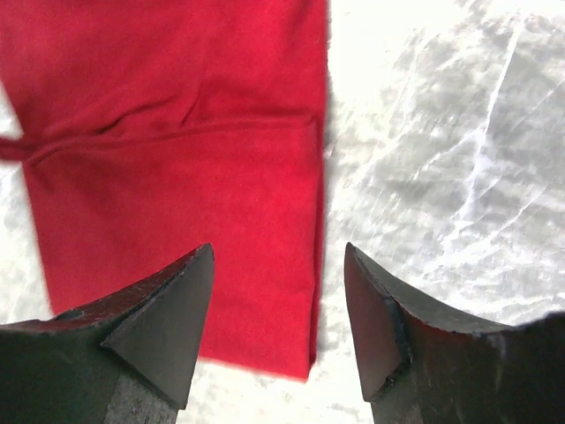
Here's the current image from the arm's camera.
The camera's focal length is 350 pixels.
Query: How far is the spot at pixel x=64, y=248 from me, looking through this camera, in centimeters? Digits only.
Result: 30
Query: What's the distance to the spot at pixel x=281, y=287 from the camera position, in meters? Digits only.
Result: 0.25
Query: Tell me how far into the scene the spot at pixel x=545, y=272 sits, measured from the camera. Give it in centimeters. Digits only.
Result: 21
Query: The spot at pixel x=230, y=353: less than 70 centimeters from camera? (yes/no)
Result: yes
